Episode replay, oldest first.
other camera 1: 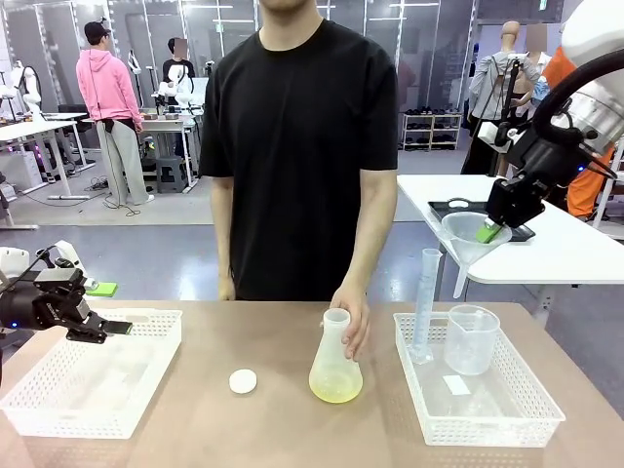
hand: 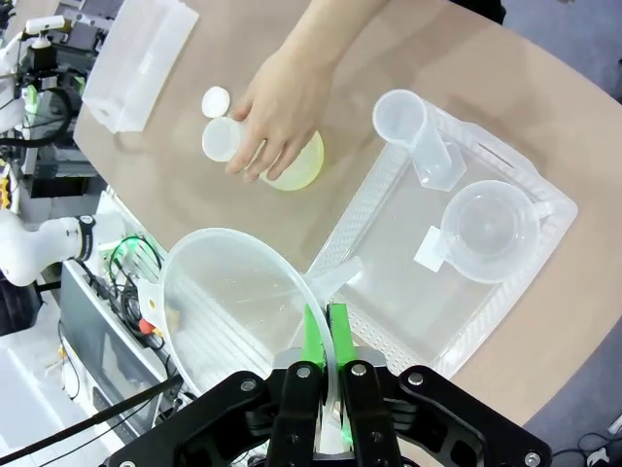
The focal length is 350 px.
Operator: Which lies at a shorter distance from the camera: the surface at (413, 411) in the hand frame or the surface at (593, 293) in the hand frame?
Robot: The surface at (413, 411) in the hand frame, I think.
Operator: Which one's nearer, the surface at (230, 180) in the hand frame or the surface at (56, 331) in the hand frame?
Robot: Should be the surface at (230, 180) in the hand frame.
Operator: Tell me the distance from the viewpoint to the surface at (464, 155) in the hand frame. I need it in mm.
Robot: 406 millimetres.
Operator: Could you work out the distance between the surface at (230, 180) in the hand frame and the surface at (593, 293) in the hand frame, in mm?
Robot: Just about 558 millimetres.
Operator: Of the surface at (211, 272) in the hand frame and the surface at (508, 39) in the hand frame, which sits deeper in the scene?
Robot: Probably the surface at (508, 39) in the hand frame.
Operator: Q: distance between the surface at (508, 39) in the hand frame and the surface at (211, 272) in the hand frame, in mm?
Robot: The distance is about 453 millimetres.
